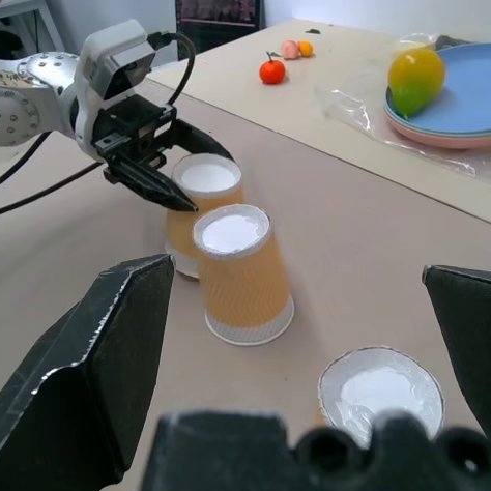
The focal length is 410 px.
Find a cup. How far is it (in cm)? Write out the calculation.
Position in the image: (249, 305)
Edge pixels: (233, 205), (254, 344)
Apparent size = √((254 - 233)² + (344 - 205)²) = 141 px
Physical size ≈ 10.3 cm
Depth = focal length × physical size / apparent size = 410 × 10.3 / 141 = 30.0 cm
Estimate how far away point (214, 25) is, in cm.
103.8
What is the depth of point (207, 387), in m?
0.283
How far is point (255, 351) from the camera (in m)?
0.302
